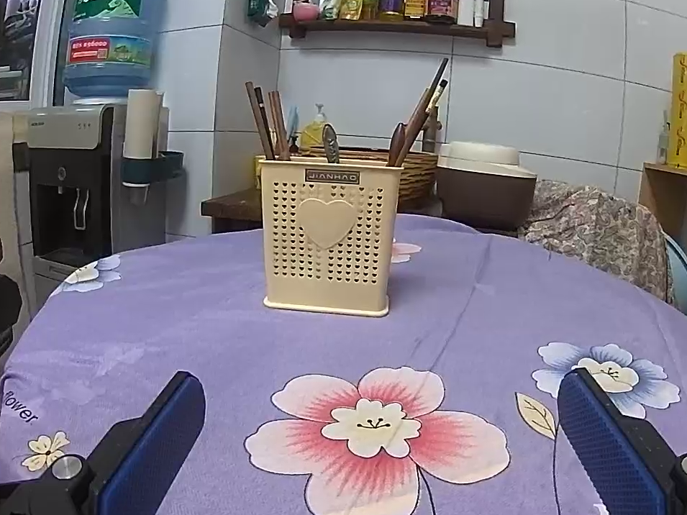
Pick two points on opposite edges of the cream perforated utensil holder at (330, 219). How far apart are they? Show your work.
Actual span: about 12.9 cm
Opposite edges: (263, 231), (391, 241)
Span in the image = sqrt((391 - 263)^2 + (241 - 231)^2) = 128 px
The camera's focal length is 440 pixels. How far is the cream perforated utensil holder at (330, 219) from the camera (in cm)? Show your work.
Depth = focal length * actual span / span in the image = 440 * 12.9 / 128 = 44.3 cm
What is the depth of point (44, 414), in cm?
22.6
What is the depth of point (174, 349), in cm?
34.7
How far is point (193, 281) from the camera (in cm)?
50.5
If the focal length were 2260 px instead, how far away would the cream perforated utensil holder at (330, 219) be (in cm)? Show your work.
Depth = focal length * actual span / span in the image = 2260 * 12.9 / 128 = 227.8 cm
